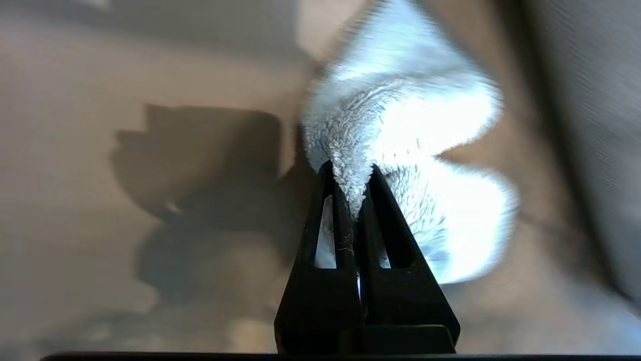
Operator: I need to know if the fluffy cloth at (400, 125) is closer than 30 cm to the camera. Write 1 for yes and 0 for no.
Robot: 1
Operator: I need to know if pixel (539, 274) is closer than 13 cm to the camera. Write 1 for yes and 0 for no.
Robot: 0
Operator: I need to know if pixel (166, 240) is closer than 24 cm to the camera. Write 1 for yes and 0 for no.
Robot: 1
